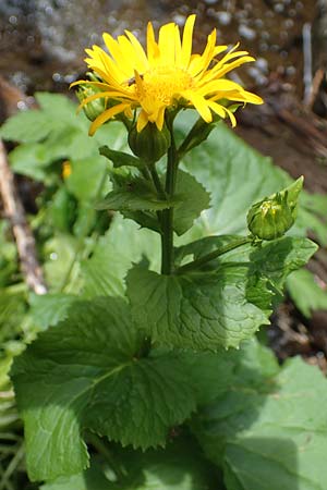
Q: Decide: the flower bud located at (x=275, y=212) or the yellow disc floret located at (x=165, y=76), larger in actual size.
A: the yellow disc floret
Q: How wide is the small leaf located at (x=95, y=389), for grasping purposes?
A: ~5.5 cm
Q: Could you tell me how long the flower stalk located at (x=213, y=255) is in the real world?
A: ~2.6 cm
